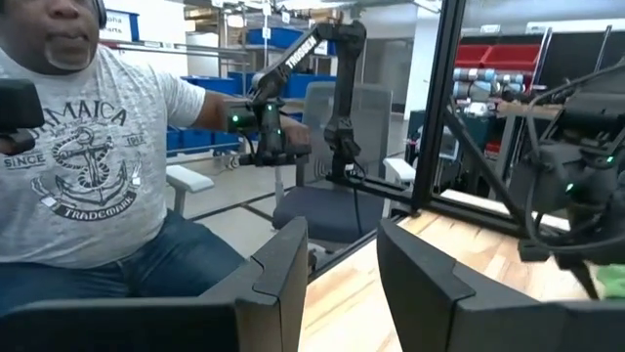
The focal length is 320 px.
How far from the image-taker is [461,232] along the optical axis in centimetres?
62.4

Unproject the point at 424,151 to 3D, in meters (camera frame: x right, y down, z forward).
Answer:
(0.240, -0.056, 0.681)

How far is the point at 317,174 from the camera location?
5.706ft

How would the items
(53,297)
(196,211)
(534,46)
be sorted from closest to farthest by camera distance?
(53,297) < (196,211) < (534,46)

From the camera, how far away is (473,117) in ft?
7.11

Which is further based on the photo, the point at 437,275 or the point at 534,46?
the point at 534,46

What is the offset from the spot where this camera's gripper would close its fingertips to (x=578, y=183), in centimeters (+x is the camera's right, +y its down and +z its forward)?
(29.6, -1.1, 25.1)

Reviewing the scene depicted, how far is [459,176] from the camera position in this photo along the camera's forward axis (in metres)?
2.45

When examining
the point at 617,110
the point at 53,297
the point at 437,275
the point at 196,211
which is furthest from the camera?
the point at 196,211

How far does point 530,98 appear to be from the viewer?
2.18 metres

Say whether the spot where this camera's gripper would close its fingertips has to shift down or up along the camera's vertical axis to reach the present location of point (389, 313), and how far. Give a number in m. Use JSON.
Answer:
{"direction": "down", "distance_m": 0.155}

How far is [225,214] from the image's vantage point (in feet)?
7.93

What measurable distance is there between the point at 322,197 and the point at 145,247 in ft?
3.11

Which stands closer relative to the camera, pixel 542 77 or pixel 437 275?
pixel 437 275

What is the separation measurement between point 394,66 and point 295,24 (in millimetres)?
1817

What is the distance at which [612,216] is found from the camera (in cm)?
34.8

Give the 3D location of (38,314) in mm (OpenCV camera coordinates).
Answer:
(-30, 15, 34)

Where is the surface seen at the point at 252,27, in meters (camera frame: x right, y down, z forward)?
(-0.589, -1.435, 3.021)

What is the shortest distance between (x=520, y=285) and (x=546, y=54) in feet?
12.10

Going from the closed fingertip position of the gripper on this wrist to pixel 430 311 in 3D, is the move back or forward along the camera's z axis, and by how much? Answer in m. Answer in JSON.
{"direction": "back", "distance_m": 0.041}

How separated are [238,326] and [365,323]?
38.9 centimetres

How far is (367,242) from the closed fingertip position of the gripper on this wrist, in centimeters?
48.4

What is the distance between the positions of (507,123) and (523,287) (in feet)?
6.54

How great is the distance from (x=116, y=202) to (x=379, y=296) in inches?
24.44

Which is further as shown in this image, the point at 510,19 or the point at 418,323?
the point at 510,19

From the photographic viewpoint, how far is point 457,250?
55.4cm

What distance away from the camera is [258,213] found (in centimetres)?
246.2
